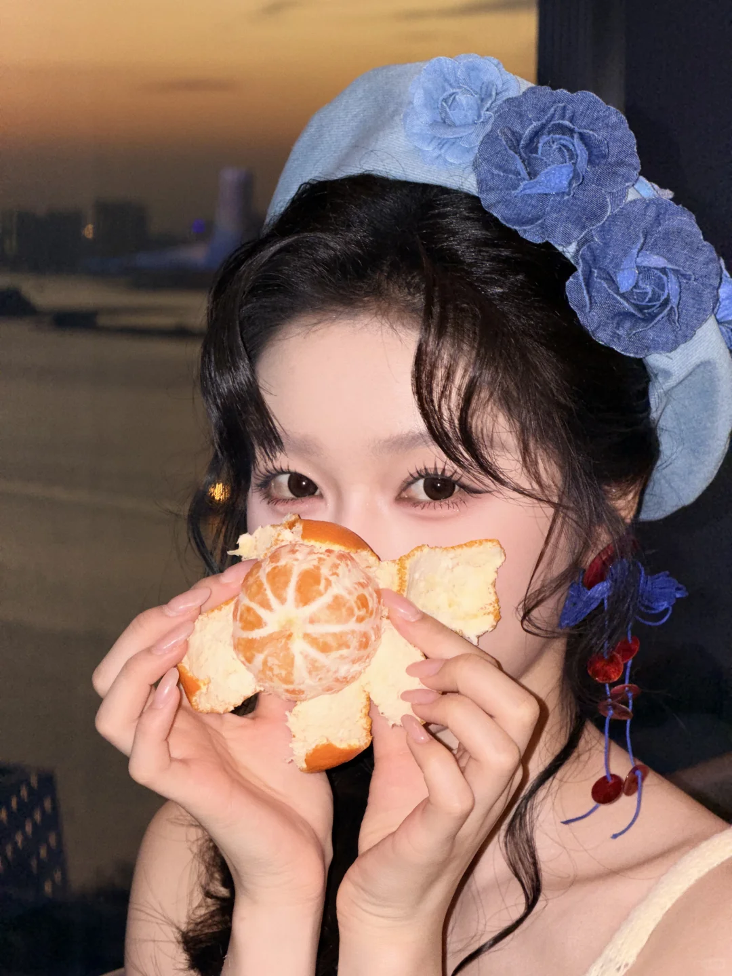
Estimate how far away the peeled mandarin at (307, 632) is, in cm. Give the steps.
Opposite edges: (303, 542), (303, 701)
Actual size ~ 6.3 cm
Apparent size = 701 - 542 = 159 px
Focal length ~ 2820 px
Distance = focal length * actual size / apparent size = 2820 * 6.3 / 159 = 111.7 cm
